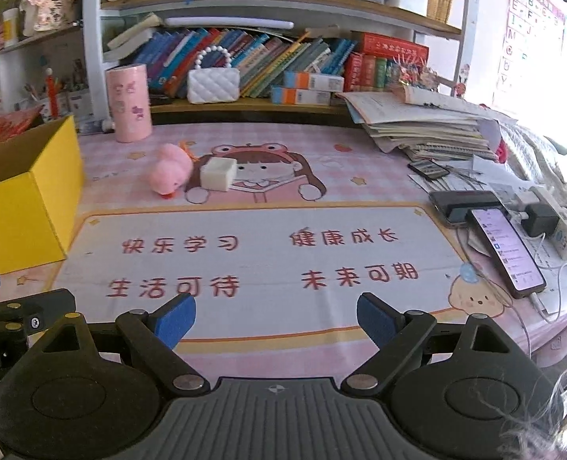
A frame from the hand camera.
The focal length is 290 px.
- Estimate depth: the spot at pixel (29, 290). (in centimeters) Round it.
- 23 cm
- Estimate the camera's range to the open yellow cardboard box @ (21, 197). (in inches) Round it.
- 8 in
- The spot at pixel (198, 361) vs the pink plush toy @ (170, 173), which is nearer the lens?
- the spot at pixel (198, 361)
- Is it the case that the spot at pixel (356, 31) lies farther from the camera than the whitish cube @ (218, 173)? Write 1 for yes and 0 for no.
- 1
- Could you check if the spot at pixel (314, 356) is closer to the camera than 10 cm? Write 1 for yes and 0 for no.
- 0
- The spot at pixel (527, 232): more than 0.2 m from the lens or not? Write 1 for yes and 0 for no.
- 1
